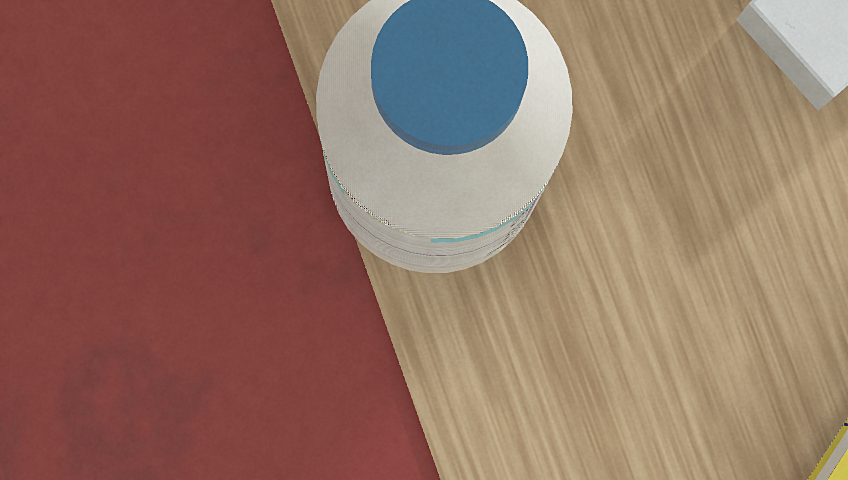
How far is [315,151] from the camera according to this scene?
58.5 centimetres

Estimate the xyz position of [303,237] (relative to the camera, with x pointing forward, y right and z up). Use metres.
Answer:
(0.583, -0.030, 0.001)

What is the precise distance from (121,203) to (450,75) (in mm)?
164

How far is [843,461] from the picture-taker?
0.550 meters

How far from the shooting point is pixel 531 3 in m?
0.588

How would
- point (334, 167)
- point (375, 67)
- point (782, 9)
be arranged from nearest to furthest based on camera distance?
1. point (375, 67)
2. point (334, 167)
3. point (782, 9)

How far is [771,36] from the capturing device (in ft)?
1.875

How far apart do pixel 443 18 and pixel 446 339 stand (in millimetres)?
151

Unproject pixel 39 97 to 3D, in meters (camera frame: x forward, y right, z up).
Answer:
(0.586, -0.097, 0.036)

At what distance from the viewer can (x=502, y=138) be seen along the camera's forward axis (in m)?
0.461

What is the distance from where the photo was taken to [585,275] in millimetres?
581

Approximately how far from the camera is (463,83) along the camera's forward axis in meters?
0.442

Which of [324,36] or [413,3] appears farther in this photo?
[324,36]

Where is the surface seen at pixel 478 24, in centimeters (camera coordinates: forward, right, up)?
(44.3, 1.0, 4.1)

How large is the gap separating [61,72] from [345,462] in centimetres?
12.1

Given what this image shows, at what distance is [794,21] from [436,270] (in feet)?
0.348

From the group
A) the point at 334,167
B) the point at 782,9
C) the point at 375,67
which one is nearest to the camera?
the point at 375,67

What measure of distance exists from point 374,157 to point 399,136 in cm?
1.8

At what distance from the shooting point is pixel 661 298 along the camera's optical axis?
0.581 meters

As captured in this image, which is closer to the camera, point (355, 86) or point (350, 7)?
point (355, 86)

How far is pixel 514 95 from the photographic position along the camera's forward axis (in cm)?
44.2

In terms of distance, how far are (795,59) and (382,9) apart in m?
0.135
